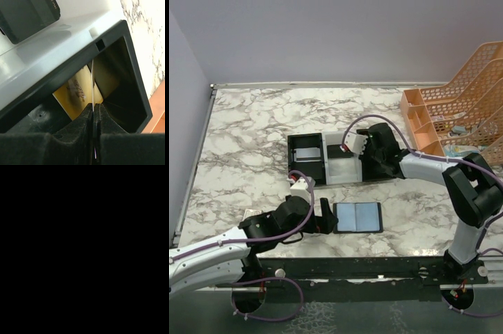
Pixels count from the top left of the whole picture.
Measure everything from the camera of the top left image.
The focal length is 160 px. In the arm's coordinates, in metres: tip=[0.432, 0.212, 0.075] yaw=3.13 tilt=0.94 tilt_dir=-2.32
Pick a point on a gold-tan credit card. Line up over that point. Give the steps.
Gold-tan credit card: at (76, 91)
Where the gripper would land: (72, 97)
Gap right in the picture ≈ 0.004 m
Gap up in the picture ≈ 0.006 m
Picture right, in the arm's axes = (cos(yaw), sin(yaw)) = (cos(3.13), sin(3.13)) = (-1.000, 0.012)
Picture up, in the arm's axes = (-sin(yaw), cos(yaw)) = (-0.012, -1.000)
Move = gap right × picture right + gap up × picture up = 0.004 × (-1.000, 0.012) + 0.006 × (-0.012, -1.000) = (-0.004, -0.006) m
Target = tip + move = (0.432, 0.212) + (-0.004, -0.006) = (0.428, 0.206) m
Length of the move = √((-0.004)² + (-0.006)²) = 0.007 m
Already lined up (within 0.02 m)? 0.007 < 0.02, so yes
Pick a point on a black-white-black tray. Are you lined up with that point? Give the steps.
Black-white-black tray: at (133, 68)
Where the gripper would land: (72, 97)
Gap right in the picture ≈ 0.024 m
Gap up in the picture ≈ 0.035 m
Picture right, in the arm's axes = (cos(yaw), sin(yaw)) = (cos(3.13), sin(3.13)) = (-1.000, 0.012)
Picture up, in the arm's axes = (-sin(yaw), cos(yaw)) = (-0.012, -1.000)
Move = gap right × picture right + gap up × picture up = 0.024 × (-1.000, 0.012) + 0.035 × (-0.012, -1.000) = (-0.024, -0.035) m
Target = tip + move = (0.432, 0.212) + (-0.024, -0.035) = (0.408, 0.177) m
Length of the move = √((-0.024)² + (-0.035)²) = 0.042 m
Lined up (within 0.02 m)? 0.042 ≥ 0.02, so no
